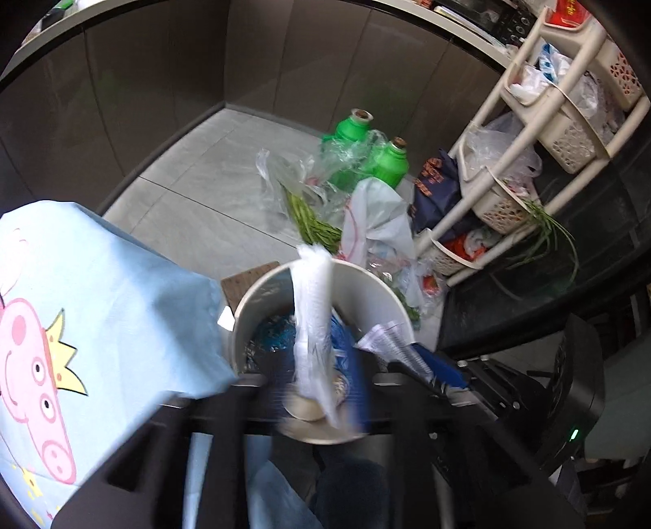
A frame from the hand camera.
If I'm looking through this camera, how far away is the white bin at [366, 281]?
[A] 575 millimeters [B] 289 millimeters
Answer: B
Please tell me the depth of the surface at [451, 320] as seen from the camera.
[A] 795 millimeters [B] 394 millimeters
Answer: A
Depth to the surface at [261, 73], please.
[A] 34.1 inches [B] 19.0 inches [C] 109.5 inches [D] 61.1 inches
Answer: A
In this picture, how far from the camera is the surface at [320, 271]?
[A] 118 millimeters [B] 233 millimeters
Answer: A
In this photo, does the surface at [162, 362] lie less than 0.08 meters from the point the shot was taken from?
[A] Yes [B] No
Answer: B
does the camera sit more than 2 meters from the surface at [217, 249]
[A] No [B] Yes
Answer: A
